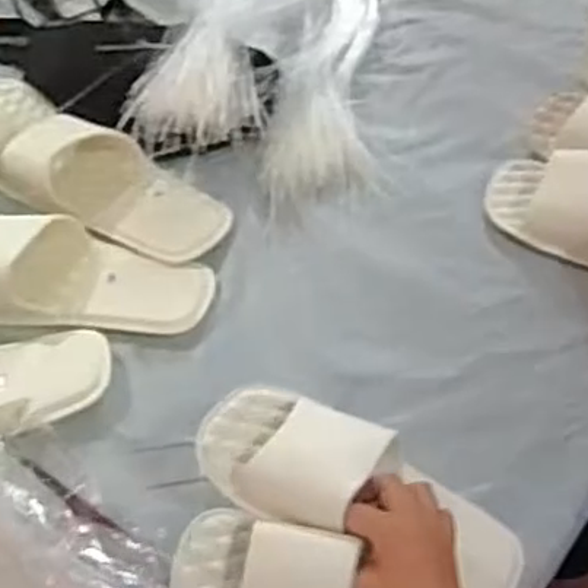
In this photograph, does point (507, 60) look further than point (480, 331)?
Yes

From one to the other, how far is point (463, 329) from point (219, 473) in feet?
0.824

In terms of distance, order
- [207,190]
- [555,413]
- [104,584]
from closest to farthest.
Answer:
[104,584]
[555,413]
[207,190]

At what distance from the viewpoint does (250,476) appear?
58.5 cm

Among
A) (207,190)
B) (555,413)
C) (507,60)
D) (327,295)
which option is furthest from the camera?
(507,60)

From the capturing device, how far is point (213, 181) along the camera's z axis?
0.850 metres

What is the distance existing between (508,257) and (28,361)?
403mm

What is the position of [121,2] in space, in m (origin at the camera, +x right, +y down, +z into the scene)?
(-0.172, -0.287, 0.982)

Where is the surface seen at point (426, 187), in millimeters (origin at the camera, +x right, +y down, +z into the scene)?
(120, -93, 841)

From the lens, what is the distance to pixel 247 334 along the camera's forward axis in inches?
29.75

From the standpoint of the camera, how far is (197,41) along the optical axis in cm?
85.7

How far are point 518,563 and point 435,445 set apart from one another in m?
0.118

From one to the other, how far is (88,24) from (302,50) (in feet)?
0.693

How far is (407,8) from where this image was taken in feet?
3.287

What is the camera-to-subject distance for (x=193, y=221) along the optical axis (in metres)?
0.824

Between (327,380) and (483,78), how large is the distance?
37.2cm

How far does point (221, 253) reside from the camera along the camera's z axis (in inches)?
31.83

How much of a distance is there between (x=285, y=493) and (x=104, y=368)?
0.224 metres

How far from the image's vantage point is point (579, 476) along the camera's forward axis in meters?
0.653

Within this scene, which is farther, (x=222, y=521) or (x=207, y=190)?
(x=207, y=190)

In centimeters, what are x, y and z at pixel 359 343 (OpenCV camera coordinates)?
(5.3, 4.1, 73.7)

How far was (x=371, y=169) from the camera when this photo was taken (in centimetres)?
85.3

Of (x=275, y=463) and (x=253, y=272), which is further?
(x=253, y=272)
